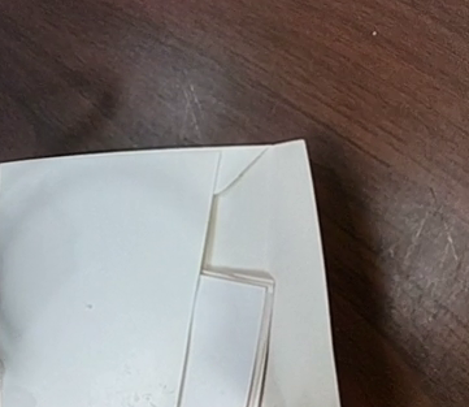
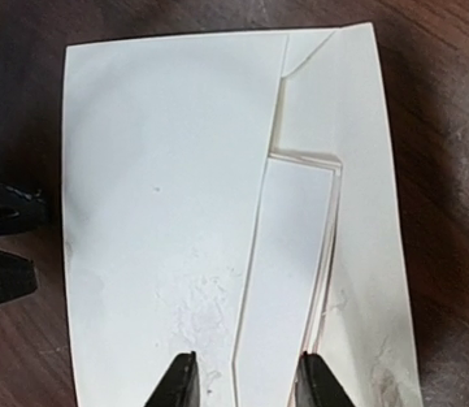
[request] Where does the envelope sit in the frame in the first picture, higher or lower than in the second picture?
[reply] Lower
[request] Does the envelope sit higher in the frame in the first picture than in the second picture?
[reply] No
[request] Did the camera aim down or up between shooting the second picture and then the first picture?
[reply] Up
